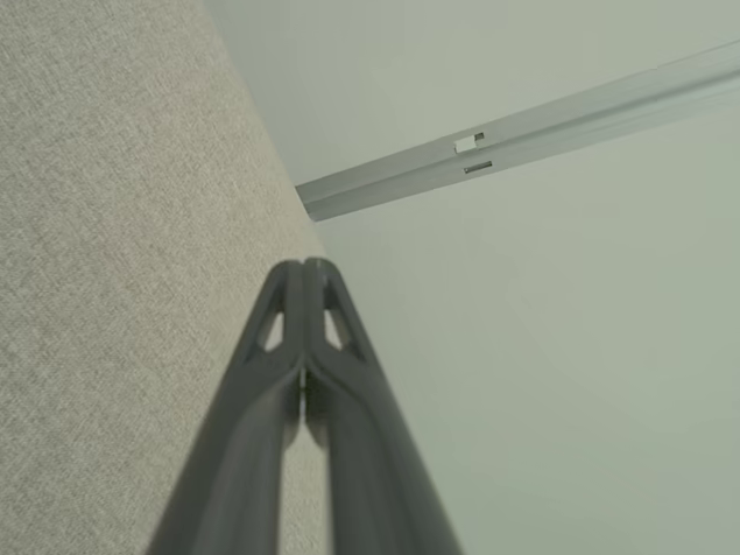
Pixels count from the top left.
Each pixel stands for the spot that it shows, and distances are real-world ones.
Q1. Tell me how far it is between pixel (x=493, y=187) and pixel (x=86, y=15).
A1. 22.7 in

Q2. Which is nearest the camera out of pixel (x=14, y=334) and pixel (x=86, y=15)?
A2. pixel (x=14, y=334)

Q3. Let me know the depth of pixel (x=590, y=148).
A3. 27.2 in

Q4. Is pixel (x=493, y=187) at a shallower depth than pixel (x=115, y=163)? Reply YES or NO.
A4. NO

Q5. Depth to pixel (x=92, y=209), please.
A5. 8.0 in

